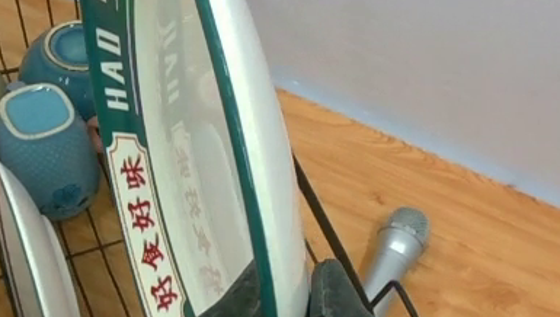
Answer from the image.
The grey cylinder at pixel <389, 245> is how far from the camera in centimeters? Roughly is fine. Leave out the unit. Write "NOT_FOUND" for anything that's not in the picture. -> 59
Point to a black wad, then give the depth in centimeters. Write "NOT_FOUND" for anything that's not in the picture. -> NOT_FOUND
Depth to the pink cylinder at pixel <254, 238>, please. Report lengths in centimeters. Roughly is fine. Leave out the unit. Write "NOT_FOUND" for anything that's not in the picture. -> NOT_FOUND
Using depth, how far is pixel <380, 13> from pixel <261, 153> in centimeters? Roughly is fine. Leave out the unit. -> 54
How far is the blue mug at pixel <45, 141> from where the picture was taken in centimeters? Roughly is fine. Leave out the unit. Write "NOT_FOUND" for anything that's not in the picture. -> 48
